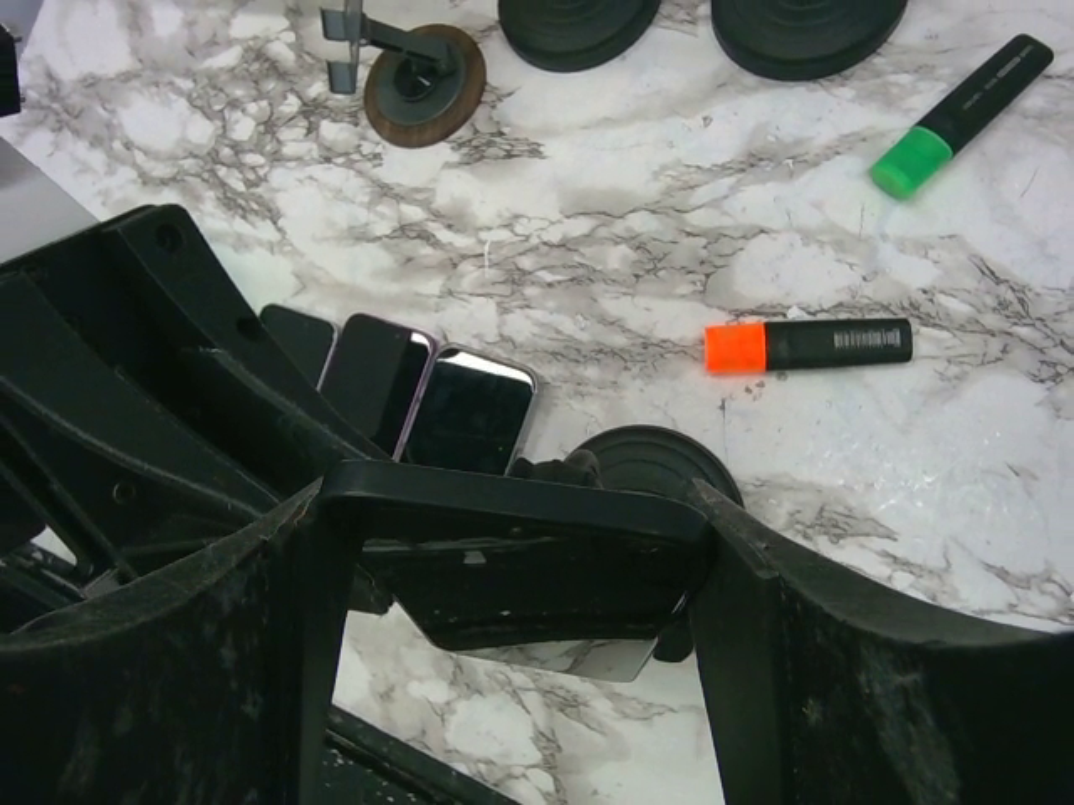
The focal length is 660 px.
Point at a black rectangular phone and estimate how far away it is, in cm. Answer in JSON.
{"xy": [304, 336], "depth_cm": 45.0}
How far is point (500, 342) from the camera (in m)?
0.418
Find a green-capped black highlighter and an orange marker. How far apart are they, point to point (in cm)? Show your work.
Green-capped black highlighter: at (1001, 79), depth ≈ 34.5 cm
Orange marker: at (860, 342), depth ≈ 34.3 cm
Gap across the image ≈ 16.0 cm
Depth gap = 34.5 − 34.3 = 0.2 cm
Distance = √(gap across the image² + depth gap²) = √(16.0² + 0.2²) = 16.0 cm
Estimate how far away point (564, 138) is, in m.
0.429
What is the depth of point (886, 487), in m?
0.340
